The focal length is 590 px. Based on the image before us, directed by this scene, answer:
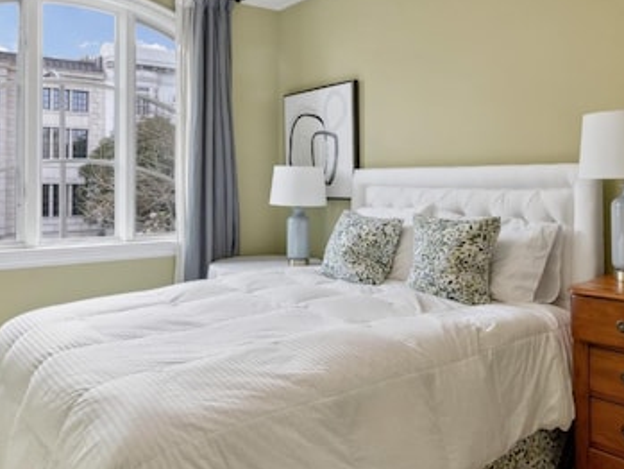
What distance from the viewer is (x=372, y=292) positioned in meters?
2.73

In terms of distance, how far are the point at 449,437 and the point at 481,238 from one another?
98 centimetres

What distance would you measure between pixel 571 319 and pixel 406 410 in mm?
838

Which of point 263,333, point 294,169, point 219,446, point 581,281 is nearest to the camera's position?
point 219,446

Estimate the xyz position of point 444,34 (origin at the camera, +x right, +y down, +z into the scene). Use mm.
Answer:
(758, -1149, 3319)

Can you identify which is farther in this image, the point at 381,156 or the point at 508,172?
the point at 381,156

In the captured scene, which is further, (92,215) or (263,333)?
(92,215)

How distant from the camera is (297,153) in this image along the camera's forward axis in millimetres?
4394

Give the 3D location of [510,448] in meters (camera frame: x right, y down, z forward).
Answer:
(0.70, 0.75, 2.15)

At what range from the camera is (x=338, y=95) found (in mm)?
3983

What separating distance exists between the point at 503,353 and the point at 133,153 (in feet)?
9.37

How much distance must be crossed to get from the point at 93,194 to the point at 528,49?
2836mm

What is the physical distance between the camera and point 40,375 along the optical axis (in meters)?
1.81

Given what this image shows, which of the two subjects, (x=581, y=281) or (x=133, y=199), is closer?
(x=581, y=281)

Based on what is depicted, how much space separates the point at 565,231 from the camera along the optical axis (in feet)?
8.68

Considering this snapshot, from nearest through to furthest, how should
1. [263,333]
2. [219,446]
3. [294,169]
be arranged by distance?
[219,446] → [263,333] → [294,169]

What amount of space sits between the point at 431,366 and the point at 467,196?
4.47ft

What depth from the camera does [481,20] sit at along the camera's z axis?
312cm

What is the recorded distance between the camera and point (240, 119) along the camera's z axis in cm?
443

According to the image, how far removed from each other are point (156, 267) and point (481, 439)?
270cm

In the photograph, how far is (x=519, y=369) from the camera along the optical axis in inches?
86.6

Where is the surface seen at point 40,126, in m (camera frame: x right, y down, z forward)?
(-1.73, -0.69, 3.65)

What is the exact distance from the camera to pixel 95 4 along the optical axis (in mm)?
3817
